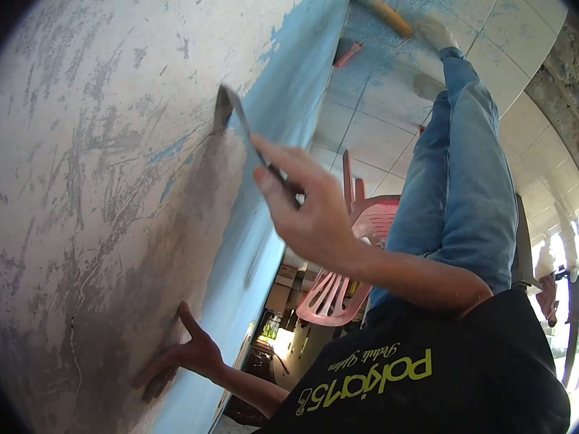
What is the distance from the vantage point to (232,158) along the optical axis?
0.924 feet

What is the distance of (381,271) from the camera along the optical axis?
0.657 feet

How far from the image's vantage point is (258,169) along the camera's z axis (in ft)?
0.671

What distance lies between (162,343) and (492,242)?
0.510 meters

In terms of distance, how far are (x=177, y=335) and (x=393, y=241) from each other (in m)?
0.459

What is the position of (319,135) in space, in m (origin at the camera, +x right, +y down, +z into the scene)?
(0.155, -0.426, 1.103)

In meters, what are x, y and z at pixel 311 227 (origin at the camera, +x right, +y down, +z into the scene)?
(0.019, 0.009, 0.185)

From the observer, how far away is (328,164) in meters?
1.279

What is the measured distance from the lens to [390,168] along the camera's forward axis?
3.694 feet

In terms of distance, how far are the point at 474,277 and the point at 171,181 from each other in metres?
0.354

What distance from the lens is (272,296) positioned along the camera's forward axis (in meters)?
3.478

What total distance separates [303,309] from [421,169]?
1.982 feet

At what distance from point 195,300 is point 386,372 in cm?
29.7

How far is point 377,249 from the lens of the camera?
21.4 cm

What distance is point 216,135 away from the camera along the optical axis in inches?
8.46

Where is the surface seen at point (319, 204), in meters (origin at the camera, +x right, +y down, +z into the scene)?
(0.025, -0.010, 0.183)

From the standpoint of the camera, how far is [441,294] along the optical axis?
0.201m
